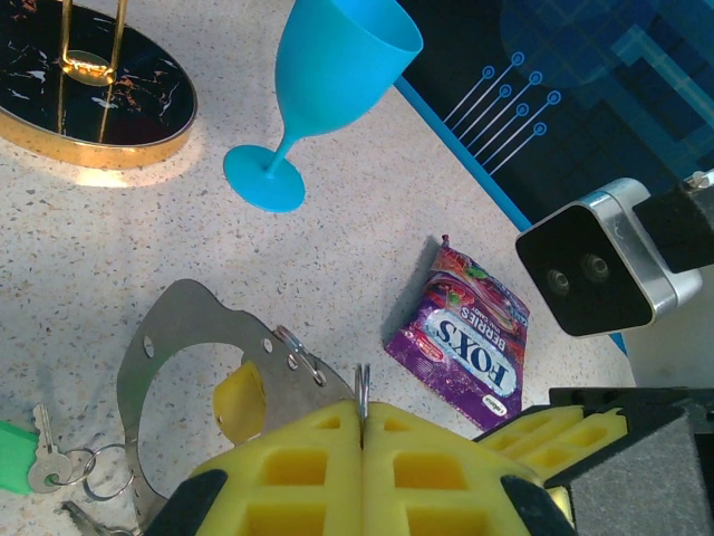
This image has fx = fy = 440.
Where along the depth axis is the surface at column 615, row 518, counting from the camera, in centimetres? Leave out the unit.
8.6
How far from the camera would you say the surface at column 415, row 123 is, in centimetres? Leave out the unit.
60.2
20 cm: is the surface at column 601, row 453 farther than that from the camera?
Nope
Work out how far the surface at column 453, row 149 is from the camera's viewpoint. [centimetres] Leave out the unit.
64.9
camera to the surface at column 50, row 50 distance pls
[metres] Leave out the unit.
0.300
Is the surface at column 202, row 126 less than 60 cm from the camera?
Yep
